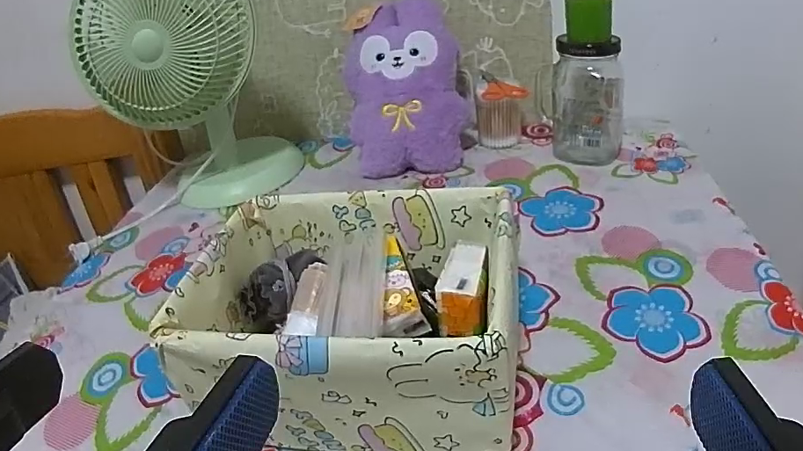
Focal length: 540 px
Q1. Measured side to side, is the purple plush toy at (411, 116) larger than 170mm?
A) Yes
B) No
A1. B)

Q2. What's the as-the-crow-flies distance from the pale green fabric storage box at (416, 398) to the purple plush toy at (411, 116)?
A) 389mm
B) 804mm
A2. A)

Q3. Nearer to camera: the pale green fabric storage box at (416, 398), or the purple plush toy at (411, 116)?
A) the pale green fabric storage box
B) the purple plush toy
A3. A)

